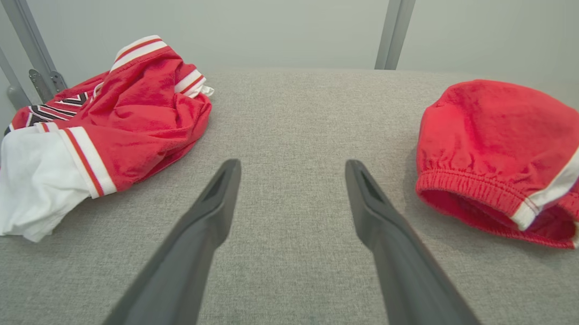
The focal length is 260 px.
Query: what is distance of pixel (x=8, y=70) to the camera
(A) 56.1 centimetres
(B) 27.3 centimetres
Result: A
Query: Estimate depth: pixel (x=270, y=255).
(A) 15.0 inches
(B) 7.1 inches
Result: B
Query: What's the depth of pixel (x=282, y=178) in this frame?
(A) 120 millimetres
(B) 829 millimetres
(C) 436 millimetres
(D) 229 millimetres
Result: D
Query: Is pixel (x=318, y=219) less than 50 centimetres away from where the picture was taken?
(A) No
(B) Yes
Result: B
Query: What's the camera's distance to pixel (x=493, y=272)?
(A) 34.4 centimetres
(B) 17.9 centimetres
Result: B
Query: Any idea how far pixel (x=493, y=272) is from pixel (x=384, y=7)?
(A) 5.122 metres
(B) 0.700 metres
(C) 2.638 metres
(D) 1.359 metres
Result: B
